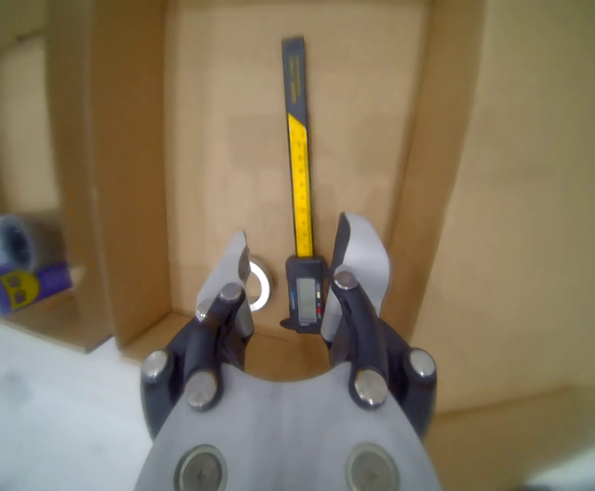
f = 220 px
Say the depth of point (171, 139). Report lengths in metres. Approximately 0.192 m.
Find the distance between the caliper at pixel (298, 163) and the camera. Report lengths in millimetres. Roughly 166 mm.
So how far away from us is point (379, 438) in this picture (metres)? The depth is 0.048 m.
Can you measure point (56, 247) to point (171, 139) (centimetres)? The distance is about 13.5 cm.
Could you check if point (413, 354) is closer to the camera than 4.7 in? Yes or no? yes
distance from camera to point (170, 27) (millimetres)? The camera is 169 mm from point (170, 27).
